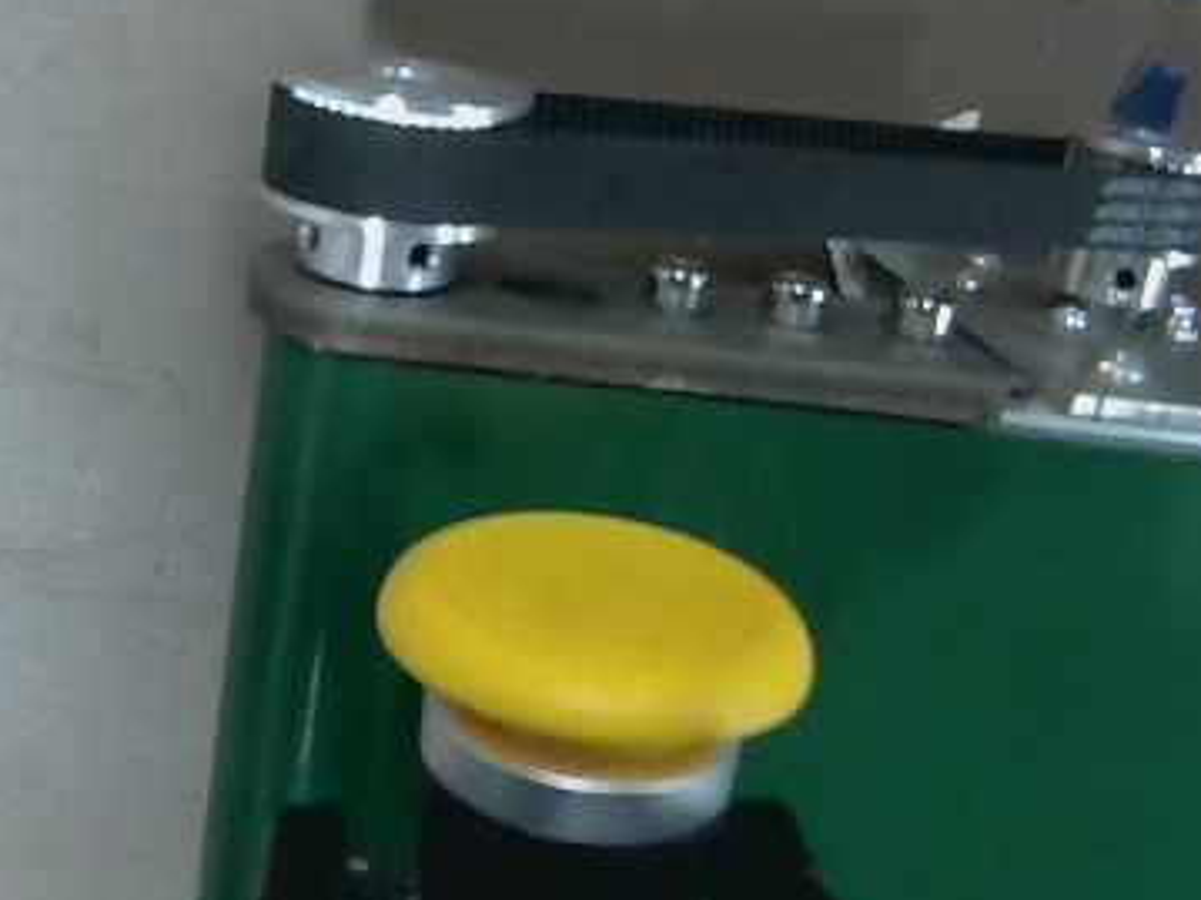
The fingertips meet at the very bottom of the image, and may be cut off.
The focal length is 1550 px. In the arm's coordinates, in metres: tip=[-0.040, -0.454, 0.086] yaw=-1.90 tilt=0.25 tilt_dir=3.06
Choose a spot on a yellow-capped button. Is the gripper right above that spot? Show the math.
Yellow-capped button: pixel (607, 644)
Spot straight below the gripper: (441, 494)
Gap right in the picture ≈ 0.006 m
Gap up in the picture ≈ 0.036 m (measured parallel to the ground, though from here the point appears below the landing spot)
Picture right, in the arm's axes = (cos(yaw), sin(yaw)) = (cos(-1.90), sin(-1.90)) = (-0.323, -0.946)
Picture up, in the arm's axes = (-sin(yaw), cos(yaw)) = (0.946, -0.323)
Move = gap right × picture right + gap up × picture up = 0.006 × (-0.323, -0.946) + 0.036 × (0.946, -0.323) = (0.032, -0.017) m
Goal = tip + move = (-0.040, -0.454) + (0.032, -0.017) = (-0.008, -0.471) m
Distance to move = √(0.032² + (-0.017)²) = 0.036 m
Lined up (within 0.02 m)? 0.036 ≥ 0.02, so no
